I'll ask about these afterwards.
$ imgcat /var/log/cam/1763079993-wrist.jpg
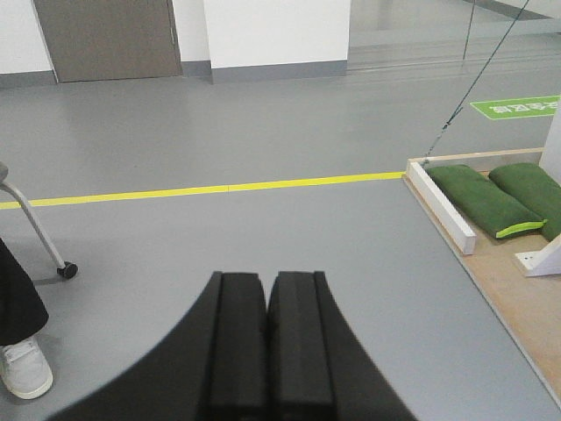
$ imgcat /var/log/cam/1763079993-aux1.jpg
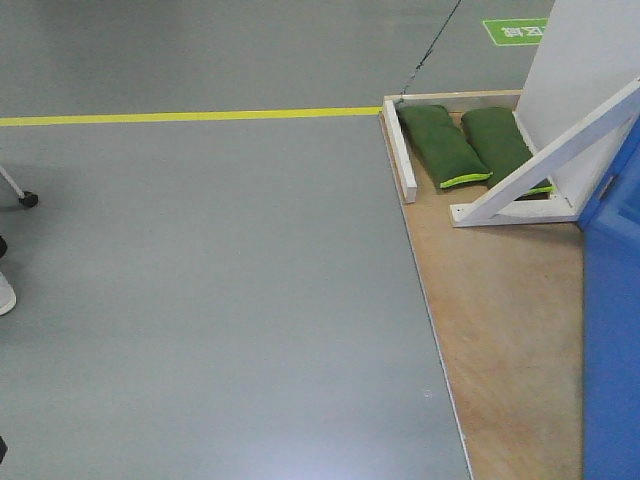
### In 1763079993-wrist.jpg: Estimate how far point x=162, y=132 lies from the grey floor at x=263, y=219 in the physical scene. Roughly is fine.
1.0 metres

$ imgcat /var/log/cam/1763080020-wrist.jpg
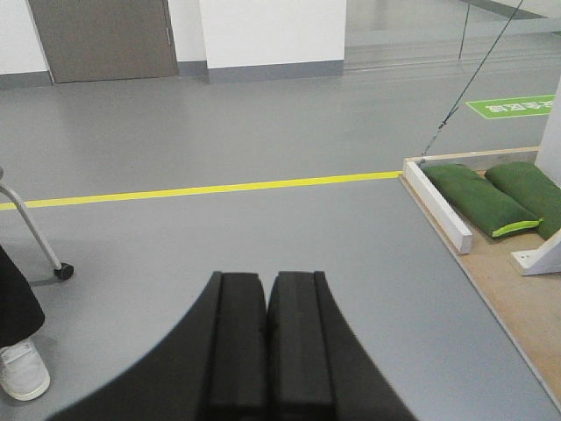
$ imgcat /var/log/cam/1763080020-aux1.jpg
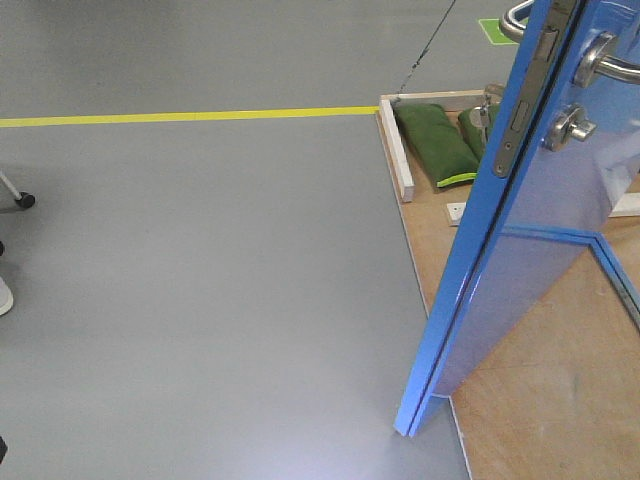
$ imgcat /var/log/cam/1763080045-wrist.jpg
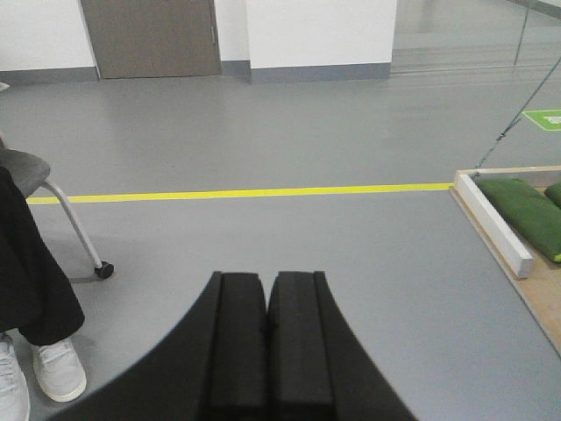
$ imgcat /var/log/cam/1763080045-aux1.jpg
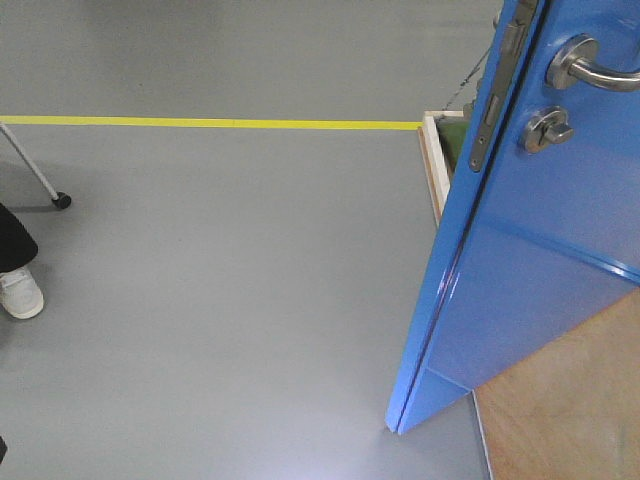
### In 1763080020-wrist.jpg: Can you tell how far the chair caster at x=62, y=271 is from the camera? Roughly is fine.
1.4 metres

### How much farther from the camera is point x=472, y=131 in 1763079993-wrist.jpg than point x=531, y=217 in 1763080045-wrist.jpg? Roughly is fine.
0.8 metres

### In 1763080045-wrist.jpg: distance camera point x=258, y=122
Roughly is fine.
2.5 metres

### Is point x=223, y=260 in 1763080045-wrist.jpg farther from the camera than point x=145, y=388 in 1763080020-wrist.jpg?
Yes

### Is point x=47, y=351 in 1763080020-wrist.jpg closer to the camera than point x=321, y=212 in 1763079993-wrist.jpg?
Yes

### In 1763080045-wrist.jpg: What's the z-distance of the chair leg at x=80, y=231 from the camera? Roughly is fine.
1.3 metres

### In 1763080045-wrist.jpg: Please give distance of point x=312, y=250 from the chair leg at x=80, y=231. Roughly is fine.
0.7 metres

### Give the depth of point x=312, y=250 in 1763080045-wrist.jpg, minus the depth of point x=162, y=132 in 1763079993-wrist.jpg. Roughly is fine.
-0.9 metres

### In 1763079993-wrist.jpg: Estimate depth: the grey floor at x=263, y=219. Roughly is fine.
1.7 metres

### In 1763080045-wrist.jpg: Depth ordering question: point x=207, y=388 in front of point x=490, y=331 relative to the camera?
Yes

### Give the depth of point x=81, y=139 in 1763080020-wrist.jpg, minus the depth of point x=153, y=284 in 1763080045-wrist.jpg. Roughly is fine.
1.0 metres

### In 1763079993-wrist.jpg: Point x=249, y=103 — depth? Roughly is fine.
2.7 metres

